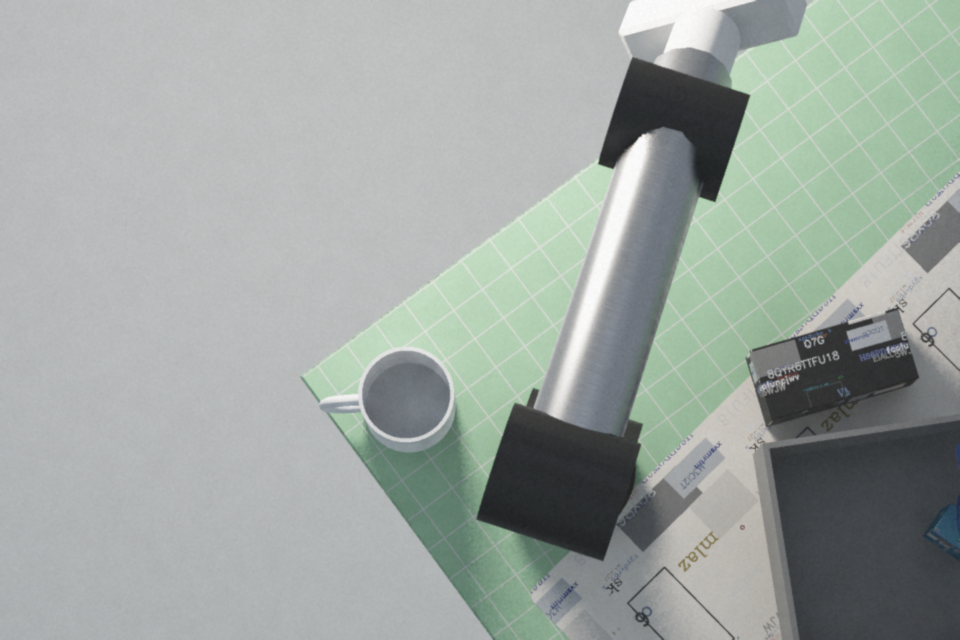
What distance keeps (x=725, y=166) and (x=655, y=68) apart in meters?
0.099

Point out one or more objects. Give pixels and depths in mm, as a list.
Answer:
- box [832, 367]: 3223 mm

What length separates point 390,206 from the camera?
426.2 cm

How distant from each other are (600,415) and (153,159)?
1650mm

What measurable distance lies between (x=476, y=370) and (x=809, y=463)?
1.020 feet

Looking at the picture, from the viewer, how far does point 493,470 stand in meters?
2.664

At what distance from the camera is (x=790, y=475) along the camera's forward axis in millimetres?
3282

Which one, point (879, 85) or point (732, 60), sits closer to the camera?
point (732, 60)

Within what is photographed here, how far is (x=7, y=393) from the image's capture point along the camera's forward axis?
4238 mm

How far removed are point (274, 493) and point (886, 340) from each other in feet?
3.859

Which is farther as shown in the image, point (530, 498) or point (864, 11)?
point (864, 11)

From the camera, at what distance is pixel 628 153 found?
287.4cm

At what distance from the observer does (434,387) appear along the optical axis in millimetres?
3293

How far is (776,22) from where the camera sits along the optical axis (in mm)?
3015

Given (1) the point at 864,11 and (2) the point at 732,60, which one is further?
(1) the point at 864,11

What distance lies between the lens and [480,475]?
328.7cm

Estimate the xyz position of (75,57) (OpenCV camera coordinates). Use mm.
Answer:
(-474, -308, 4285)

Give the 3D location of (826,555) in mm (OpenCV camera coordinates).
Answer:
(310, 211, 3273)
